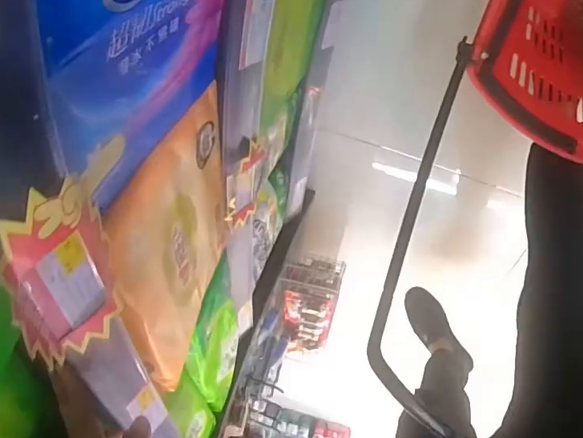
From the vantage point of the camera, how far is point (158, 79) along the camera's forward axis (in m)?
0.40

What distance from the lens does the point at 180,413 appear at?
0.73m

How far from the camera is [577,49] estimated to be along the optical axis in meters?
0.64

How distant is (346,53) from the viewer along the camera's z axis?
3.235ft

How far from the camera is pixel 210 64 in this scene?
49.1 cm

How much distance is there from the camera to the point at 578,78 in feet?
1.98

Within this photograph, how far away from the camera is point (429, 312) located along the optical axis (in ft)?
3.88

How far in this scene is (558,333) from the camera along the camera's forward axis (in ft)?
1.62

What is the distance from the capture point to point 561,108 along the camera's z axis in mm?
550
